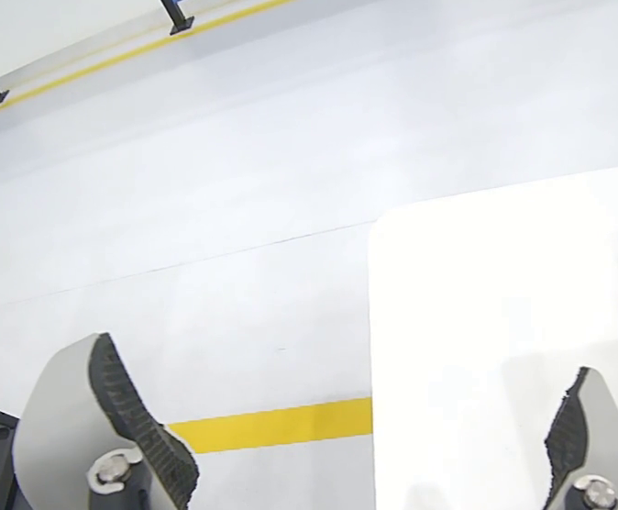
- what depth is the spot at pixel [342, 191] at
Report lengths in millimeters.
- Estimated at 1539 millimeters.
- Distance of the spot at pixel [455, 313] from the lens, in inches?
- Around 15.9 inches.
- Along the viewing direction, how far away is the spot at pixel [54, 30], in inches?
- 109.3 inches or so.
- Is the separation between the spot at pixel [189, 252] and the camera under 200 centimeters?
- yes
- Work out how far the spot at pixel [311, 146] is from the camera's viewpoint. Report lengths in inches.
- 68.5 inches from the camera.
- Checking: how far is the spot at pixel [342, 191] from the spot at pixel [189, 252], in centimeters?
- About 56.3 centimeters, straight-line.
